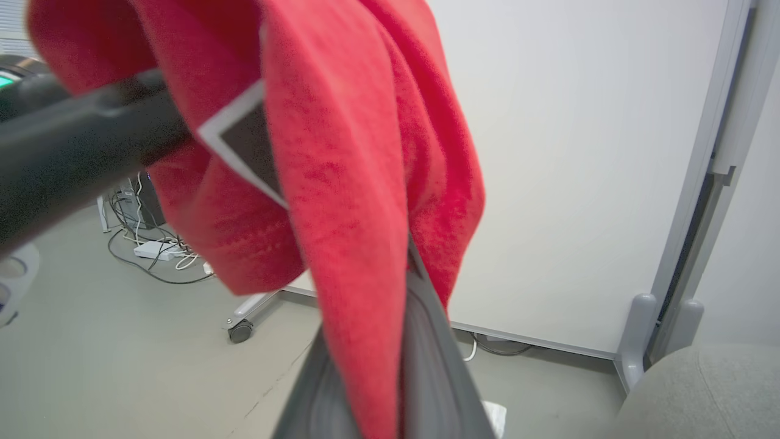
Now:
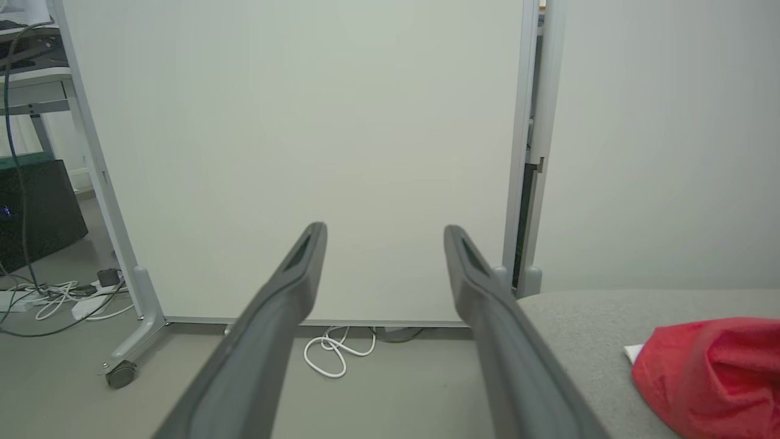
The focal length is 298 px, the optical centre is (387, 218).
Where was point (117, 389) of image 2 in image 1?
[235, 344]
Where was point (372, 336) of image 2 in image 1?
[472, 342]
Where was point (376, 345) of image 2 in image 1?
[476, 352]
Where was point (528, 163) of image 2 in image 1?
[710, 173]
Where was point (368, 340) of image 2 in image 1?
[469, 346]
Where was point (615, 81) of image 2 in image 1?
out of view
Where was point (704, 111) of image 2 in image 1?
out of view
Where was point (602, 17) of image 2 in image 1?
out of view
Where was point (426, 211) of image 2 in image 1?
[562, 217]
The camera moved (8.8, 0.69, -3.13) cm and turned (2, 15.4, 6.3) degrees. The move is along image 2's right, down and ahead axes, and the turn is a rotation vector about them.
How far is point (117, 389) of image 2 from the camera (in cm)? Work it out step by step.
Match in image 1: (235, 344)
Lens distortion: too large to triangulate
Depth: about 70.1 cm
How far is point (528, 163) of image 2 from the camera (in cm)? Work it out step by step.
Match in image 1: (710, 173)
Lens distortion: too large to triangulate
Depth: about 63.7 cm
